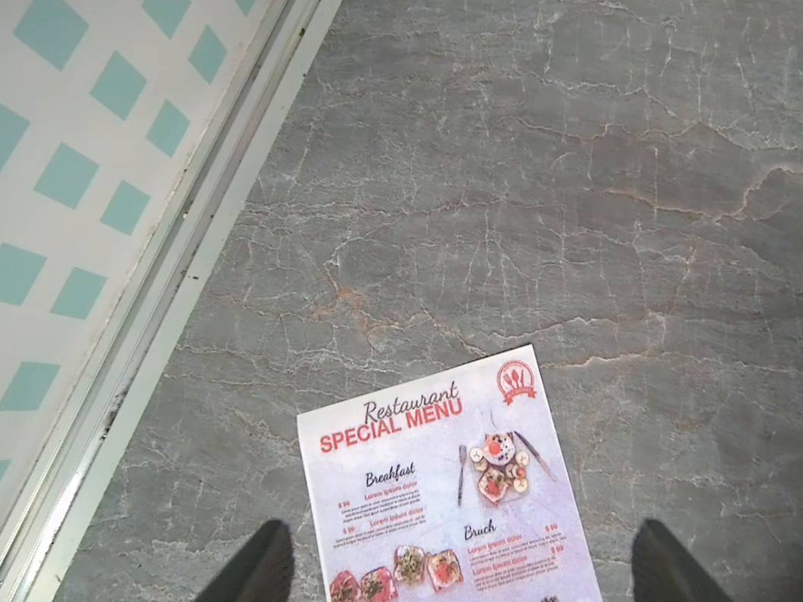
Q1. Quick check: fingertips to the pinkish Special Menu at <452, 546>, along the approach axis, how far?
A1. about 114 mm

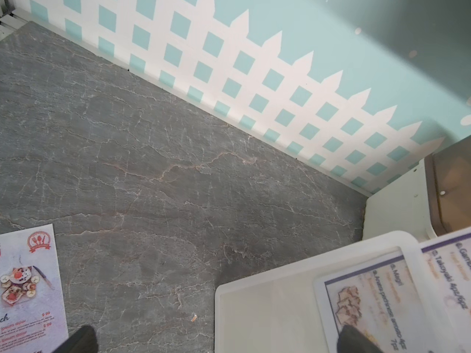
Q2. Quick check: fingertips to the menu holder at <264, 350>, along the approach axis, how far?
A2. about 87 mm

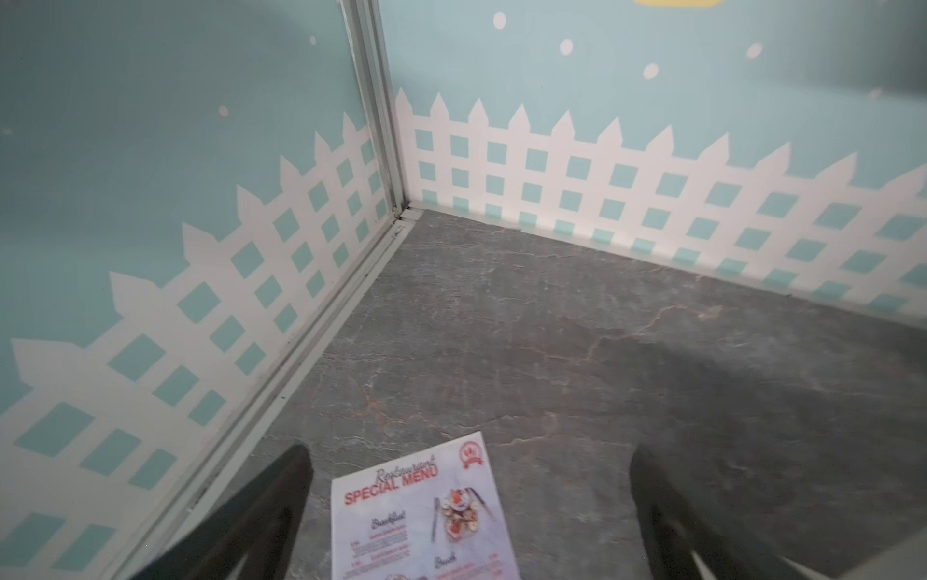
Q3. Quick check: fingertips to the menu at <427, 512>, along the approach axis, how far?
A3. about 100 mm

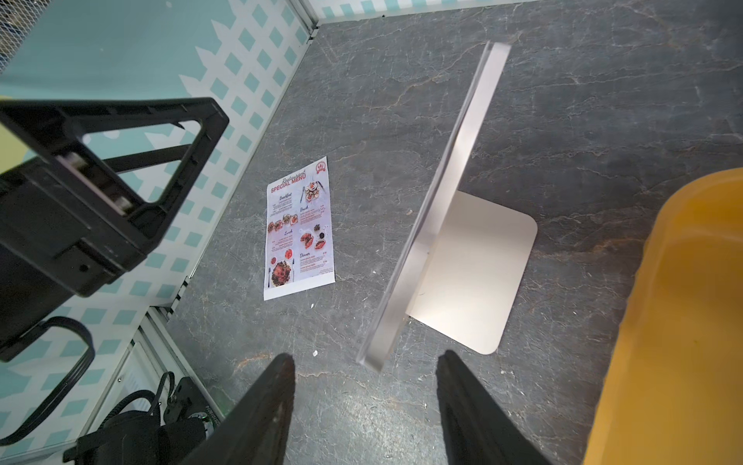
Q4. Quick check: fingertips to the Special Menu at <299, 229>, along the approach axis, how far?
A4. about 330 mm

